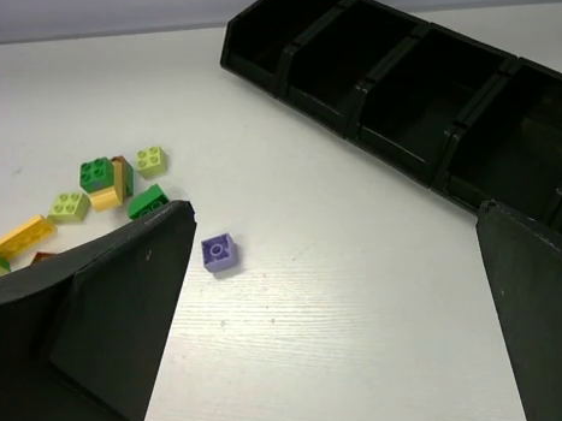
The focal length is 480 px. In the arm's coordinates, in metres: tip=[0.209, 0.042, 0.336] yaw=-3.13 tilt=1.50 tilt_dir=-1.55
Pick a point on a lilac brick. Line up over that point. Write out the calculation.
Lilac brick: at (220, 249)
Going straight down, the gripper lands at: (395, 396)
Error right in the picture ≈ -0.178 m
Error up in the picture ≈ 0.144 m
Picture right, in the arm's axes = (cos(yaw), sin(yaw)) = (cos(-3.13), sin(-3.13)) = (-1.000, -0.012)
Picture up, in the arm's axes = (-sin(yaw), cos(yaw)) = (0.012, -1.000)
Move = error right × picture right + error up × picture up = -0.178 × (-1.000, -0.012) + 0.144 × (0.012, -1.000) = (0.180, -0.142) m
Goal = tip + move = (0.209, 0.042) + (0.180, -0.142) = (0.389, -0.100) m
Length of the move = √(0.180² + (-0.142)²) = 0.229 m
Lined up already (within 0.02 m)? 0.229 ≥ 0.02, so no
